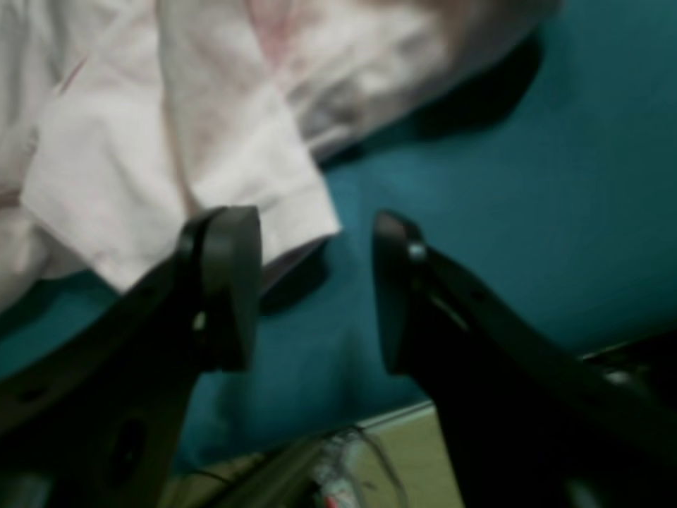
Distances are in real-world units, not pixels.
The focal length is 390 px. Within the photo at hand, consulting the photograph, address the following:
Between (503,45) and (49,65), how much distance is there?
0.824 feet

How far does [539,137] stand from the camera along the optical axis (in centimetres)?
14.6

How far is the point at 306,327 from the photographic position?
0.169 metres

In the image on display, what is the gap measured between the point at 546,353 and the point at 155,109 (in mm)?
201

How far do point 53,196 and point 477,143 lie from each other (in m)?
0.190

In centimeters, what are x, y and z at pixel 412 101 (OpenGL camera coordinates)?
(3.0, 6.2, -16.0)

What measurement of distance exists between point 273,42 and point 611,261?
0.511ft

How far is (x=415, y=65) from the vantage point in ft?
0.508

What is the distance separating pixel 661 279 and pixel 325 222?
111 mm

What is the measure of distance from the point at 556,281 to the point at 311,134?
0.109 m

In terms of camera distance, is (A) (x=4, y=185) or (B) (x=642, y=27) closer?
(B) (x=642, y=27)

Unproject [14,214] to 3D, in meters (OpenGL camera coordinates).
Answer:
(-0.180, 0.022, -0.201)

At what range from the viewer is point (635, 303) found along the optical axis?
13.2 cm

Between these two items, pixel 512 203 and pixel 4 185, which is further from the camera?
pixel 4 185

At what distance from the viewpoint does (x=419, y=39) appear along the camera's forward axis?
0.153 metres

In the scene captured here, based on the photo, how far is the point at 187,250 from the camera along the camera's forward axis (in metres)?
0.084

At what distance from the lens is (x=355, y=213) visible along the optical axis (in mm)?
166

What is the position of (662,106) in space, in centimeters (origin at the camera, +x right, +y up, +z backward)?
(11.0, 5.0, -13.7)

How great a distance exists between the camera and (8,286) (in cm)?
20.1

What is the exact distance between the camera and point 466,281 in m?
0.083
